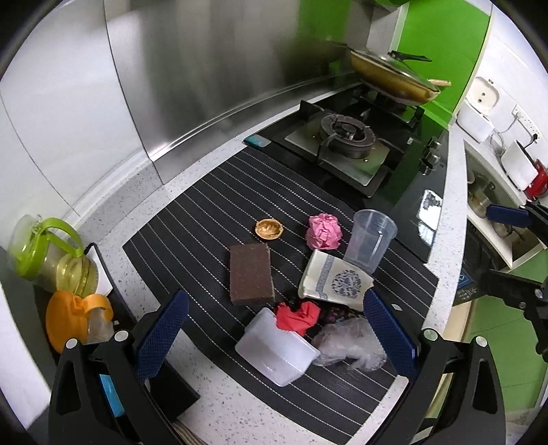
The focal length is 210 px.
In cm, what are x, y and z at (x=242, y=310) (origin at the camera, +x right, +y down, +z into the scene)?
(-4.1, 9.5, 24.2)

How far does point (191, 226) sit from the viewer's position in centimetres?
29.7

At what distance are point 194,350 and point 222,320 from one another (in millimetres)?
54

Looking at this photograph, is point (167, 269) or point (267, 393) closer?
point (267, 393)

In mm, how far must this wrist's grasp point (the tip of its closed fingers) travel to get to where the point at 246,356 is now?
106

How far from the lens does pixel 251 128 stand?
426mm

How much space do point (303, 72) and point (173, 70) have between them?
0.357 meters

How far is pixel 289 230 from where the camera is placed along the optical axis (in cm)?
30.3

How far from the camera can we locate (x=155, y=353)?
0.065m

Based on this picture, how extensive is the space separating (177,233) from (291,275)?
176 millimetres

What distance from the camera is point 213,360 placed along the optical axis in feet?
0.681

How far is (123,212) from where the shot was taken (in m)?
0.291

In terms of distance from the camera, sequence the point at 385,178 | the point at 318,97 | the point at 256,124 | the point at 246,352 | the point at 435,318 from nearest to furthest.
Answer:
the point at 246,352 < the point at 435,318 < the point at 385,178 < the point at 256,124 < the point at 318,97

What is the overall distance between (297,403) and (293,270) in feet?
0.566

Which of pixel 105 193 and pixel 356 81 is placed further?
pixel 356 81

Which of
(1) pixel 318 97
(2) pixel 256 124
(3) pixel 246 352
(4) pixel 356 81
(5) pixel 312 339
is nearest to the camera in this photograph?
(3) pixel 246 352

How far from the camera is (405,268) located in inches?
11.06

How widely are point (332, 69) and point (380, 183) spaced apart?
45.2cm

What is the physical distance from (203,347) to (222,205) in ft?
0.681

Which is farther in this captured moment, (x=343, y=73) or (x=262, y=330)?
(x=343, y=73)

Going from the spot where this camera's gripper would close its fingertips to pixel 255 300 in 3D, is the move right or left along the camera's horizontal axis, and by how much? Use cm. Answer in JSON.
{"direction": "left", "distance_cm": 2.3}

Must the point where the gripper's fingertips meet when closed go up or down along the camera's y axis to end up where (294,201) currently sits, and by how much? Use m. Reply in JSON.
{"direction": "up", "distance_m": 0.082}

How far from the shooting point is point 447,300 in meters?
0.255

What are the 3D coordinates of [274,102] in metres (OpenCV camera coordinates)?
(-0.003, -0.304, 0.429)

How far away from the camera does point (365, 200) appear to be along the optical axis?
1.097 feet

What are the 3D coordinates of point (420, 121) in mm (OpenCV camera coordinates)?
(523, -402, 551)

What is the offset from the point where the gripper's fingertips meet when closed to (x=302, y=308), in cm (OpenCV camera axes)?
(2.8, 4.5, 7.7)
